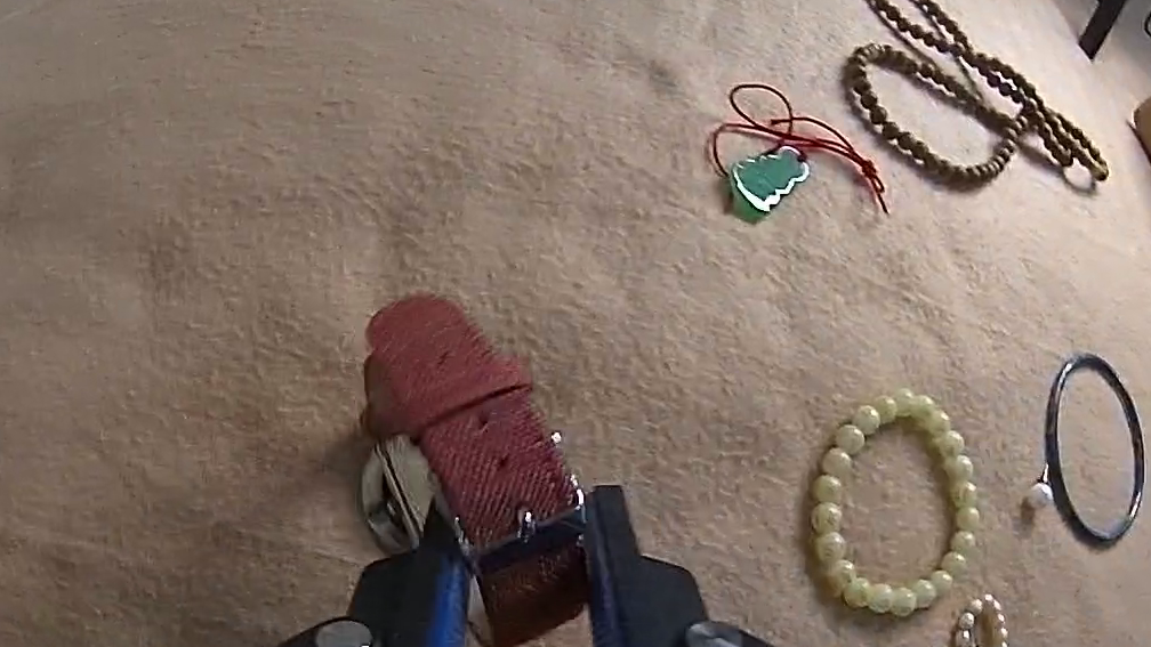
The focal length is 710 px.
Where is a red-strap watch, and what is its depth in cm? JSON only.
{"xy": [447, 396], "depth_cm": 10.4}
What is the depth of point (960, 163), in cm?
22.0
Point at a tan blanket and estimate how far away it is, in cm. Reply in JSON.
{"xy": [338, 5], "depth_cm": 18.5}
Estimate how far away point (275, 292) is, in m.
0.153
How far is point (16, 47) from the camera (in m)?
0.159
